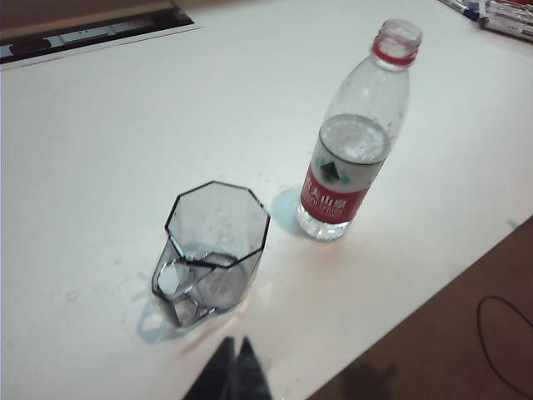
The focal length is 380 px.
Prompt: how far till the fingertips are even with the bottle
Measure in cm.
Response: 23.9 centimeters.

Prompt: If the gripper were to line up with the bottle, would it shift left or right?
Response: Right.

